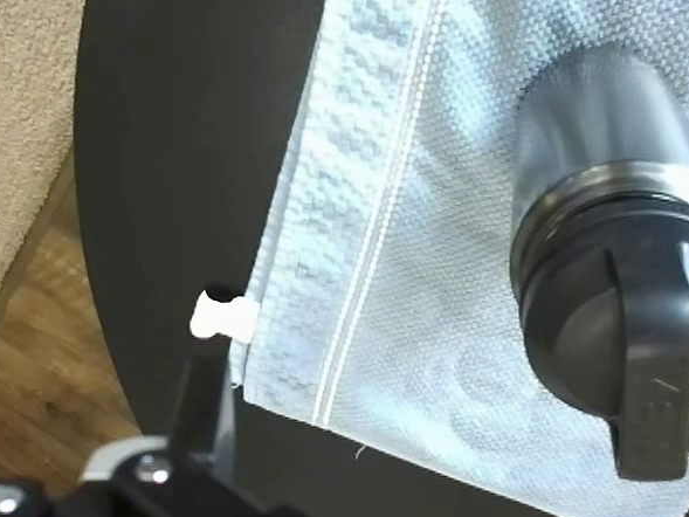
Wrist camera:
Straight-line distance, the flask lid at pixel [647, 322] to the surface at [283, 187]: 13.7 inches.
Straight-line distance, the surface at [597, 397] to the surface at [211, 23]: 13.9 inches.
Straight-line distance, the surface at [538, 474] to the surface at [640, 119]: 13.1 inches.
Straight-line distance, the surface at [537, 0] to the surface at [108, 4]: 10.2 inches.
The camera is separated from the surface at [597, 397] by 11.0 inches.
